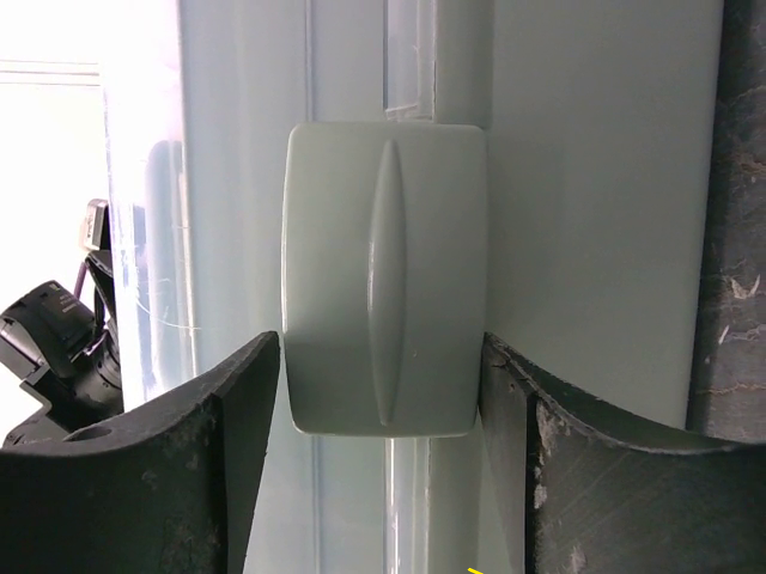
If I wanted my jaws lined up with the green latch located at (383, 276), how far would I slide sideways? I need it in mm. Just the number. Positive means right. 3
